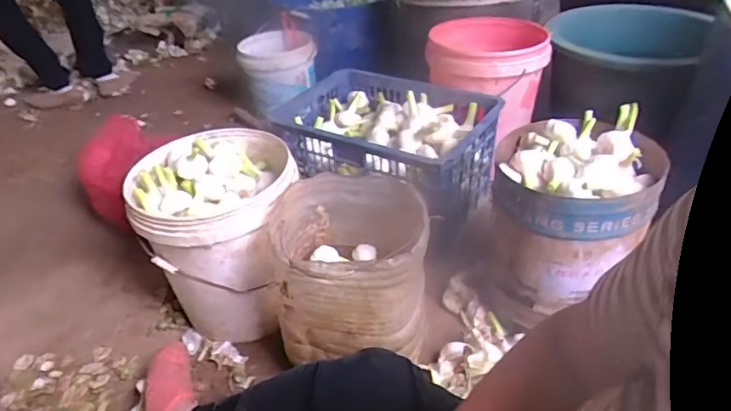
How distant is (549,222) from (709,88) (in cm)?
56.2

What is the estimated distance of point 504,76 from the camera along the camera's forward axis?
1205 mm

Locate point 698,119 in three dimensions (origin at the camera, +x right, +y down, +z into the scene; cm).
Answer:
(67.4, -17.5, 100.1)

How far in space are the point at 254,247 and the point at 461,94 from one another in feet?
2.276

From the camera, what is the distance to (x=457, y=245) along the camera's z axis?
114.5 cm

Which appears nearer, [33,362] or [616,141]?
[616,141]

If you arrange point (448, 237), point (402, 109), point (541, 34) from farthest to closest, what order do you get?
point (541, 34), point (402, 109), point (448, 237)

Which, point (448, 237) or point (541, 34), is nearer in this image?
point (448, 237)

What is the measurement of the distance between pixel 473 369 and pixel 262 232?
43.8 centimetres

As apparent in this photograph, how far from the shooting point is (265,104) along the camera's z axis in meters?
1.774

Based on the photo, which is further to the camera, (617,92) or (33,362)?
(617,92)

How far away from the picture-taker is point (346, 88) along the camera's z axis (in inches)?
54.89

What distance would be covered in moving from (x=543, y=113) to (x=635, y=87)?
0.824 feet

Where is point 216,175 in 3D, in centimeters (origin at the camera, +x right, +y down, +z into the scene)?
(-28.8, -5.8, 95.3)

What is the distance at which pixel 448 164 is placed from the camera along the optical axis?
40.64 inches

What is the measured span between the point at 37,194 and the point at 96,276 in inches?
23.97

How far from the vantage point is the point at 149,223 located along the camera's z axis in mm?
805

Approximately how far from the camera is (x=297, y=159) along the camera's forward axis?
4.096 feet

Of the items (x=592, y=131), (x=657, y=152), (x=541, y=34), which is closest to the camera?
(x=657, y=152)

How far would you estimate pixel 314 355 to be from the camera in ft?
2.678

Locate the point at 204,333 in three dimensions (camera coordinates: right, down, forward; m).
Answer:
(-0.329, 0.261, 1.009)

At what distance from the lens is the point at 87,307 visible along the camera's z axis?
112.8cm

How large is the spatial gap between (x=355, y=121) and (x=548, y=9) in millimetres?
708
